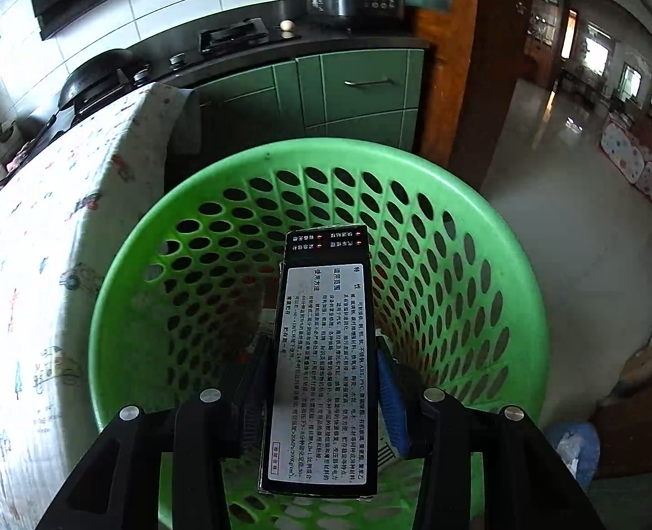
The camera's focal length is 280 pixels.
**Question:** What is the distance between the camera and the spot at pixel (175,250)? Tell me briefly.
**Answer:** Along the camera's viewing axis, the spot at pixel (175,250) is 20.1 centimetres out.

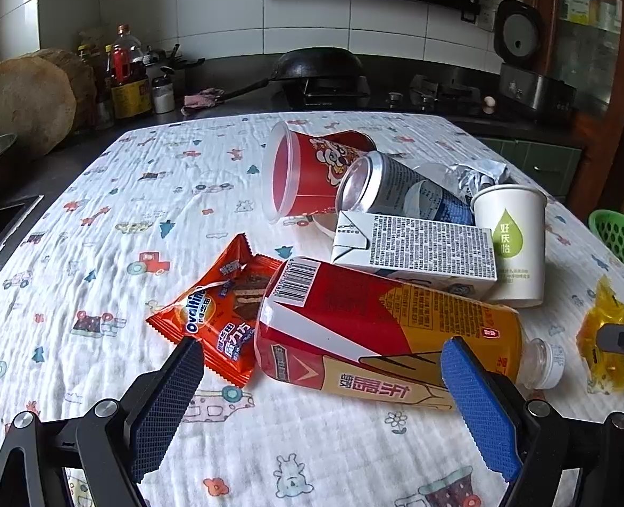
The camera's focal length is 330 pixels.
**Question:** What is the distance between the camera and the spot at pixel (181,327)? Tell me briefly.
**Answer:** Along the camera's viewing axis, the spot at pixel (181,327) is 21.0 centimetres out.

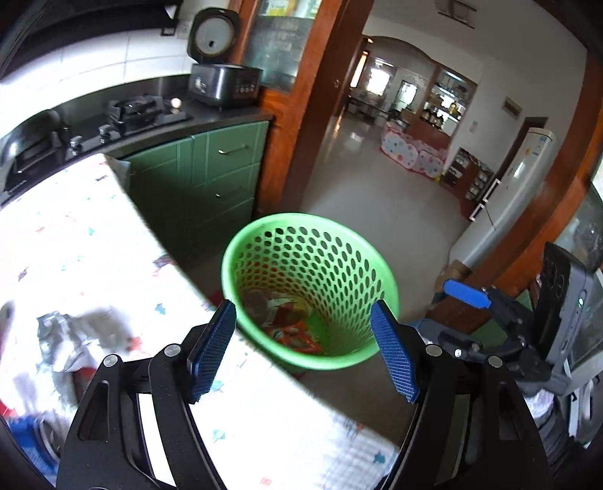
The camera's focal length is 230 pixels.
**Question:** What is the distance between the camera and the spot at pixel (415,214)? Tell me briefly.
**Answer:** Along the camera's viewing axis, the spot at pixel (415,214) is 230.3 centimetres out.

